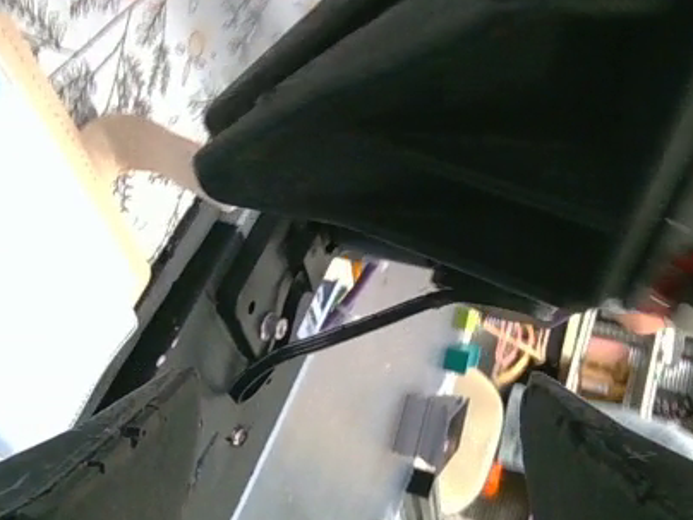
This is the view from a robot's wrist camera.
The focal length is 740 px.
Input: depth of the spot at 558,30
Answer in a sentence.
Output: The spot at 558,30 sits 9.3cm from the camera.
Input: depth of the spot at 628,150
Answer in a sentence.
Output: The spot at 628,150 sits 10.5cm from the camera.
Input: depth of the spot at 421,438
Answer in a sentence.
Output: The spot at 421,438 sits 65.2cm from the camera.
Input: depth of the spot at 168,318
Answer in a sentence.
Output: The spot at 168,318 sits 28.2cm from the camera.
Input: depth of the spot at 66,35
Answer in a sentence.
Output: The spot at 66,35 sits 20.6cm from the camera.
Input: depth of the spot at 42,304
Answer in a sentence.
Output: The spot at 42,304 sits 20.6cm from the camera.
